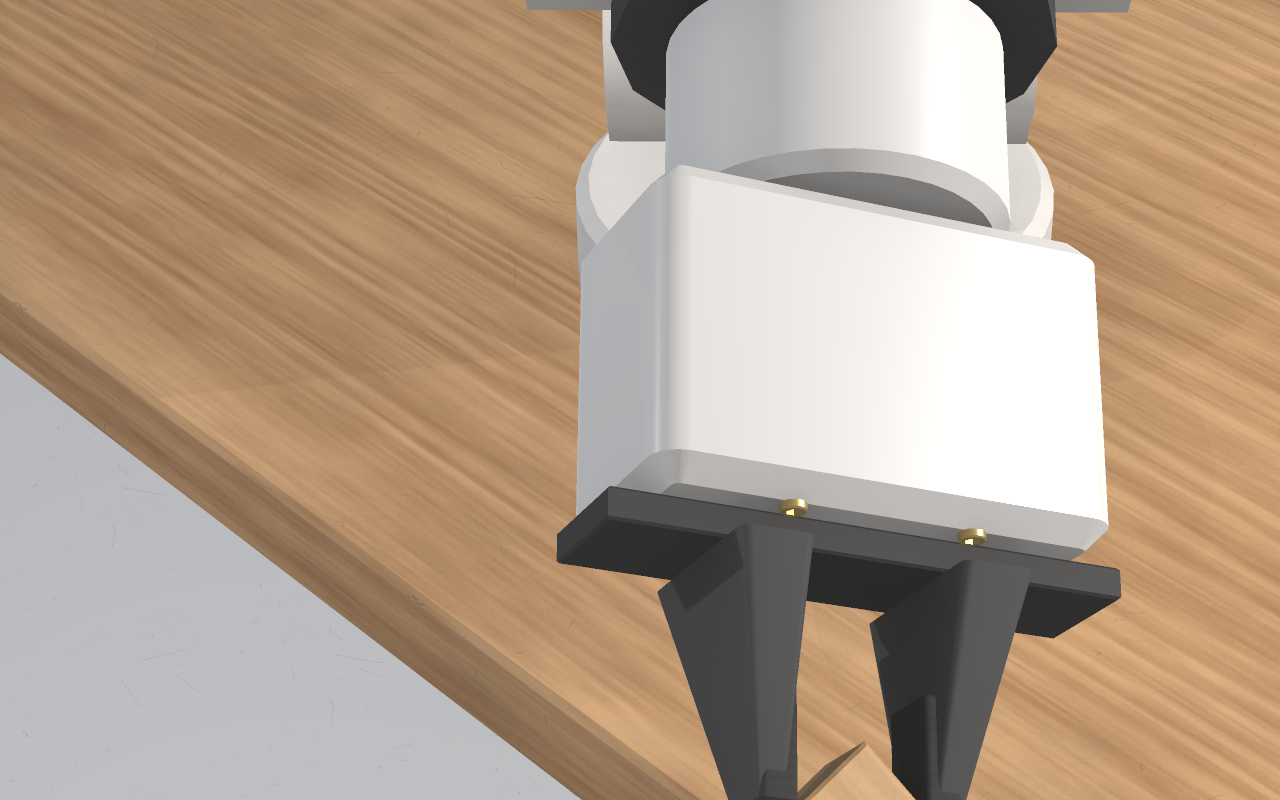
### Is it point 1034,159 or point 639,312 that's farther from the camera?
point 1034,159

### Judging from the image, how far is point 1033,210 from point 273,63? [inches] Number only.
11.5

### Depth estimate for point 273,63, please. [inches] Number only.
40.5

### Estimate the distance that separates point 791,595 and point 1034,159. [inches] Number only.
16.8

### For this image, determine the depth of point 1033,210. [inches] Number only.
34.6

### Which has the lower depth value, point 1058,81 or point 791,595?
point 791,595

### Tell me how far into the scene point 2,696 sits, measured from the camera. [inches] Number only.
76.4

